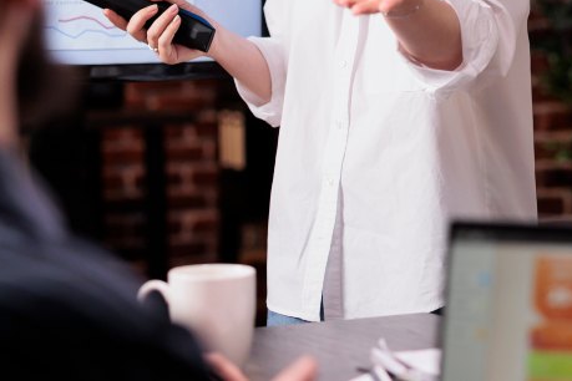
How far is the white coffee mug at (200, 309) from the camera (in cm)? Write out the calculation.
Edge pixels: (138, 296), (256, 296)
Actual size ≈ 11.0 cm
Size in the image = 256 - 138 = 118 px
Focal length ≈ 2600 px
Depth = focal length * actual size / size in the image = 2600 * 11.0 / 118 = 242.4 cm
